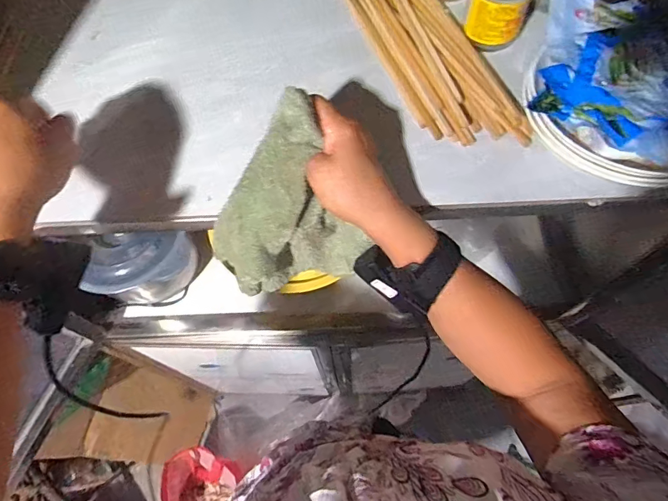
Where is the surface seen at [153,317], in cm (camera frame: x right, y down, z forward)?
(-30.0, 11.1, 71.7)

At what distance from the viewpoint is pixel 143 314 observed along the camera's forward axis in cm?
71.7

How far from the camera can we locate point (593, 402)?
340 millimetres

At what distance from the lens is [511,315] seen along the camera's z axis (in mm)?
369

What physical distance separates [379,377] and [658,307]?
908mm

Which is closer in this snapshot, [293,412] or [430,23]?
[430,23]

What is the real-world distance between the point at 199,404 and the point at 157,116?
1174 millimetres

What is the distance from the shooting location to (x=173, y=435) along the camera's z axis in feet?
4.367

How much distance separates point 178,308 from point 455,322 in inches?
19.89

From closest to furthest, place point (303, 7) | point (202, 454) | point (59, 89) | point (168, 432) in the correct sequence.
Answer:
1. point (59, 89)
2. point (303, 7)
3. point (202, 454)
4. point (168, 432)

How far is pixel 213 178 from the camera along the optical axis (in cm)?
41.5

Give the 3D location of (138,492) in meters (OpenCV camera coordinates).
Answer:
(-0.609, 0.753, 1.342)

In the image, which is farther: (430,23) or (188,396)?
(188,396)

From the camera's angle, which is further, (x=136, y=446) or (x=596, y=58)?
(x=136, y=446)

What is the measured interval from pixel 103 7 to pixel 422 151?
1.474 ft

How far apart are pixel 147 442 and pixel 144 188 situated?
45.38 inches

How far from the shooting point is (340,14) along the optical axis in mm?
511

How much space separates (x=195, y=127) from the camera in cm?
45.0

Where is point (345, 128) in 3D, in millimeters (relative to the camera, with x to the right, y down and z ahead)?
(9, -96, 338)

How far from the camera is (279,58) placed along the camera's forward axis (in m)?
0.490

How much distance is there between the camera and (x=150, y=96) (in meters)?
0.470

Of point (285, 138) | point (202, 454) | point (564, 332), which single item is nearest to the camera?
point (285, 138)
